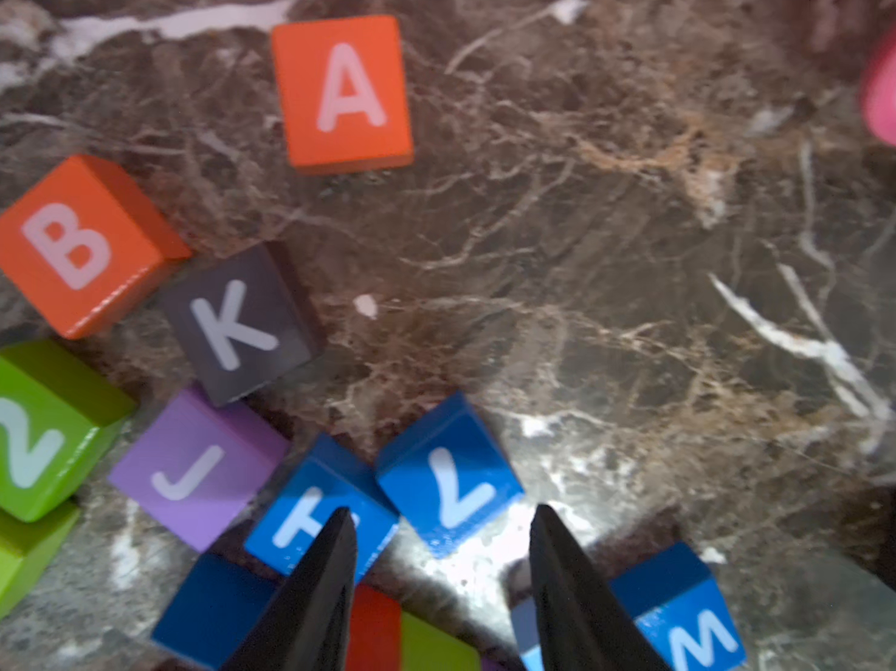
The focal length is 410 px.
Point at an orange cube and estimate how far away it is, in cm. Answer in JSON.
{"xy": [339, 59], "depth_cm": 9.5}
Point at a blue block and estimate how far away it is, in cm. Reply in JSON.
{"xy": [448, 482], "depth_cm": 10.8}
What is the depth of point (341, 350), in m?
0.12
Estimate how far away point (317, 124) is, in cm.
9.7
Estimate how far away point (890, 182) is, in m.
0.13
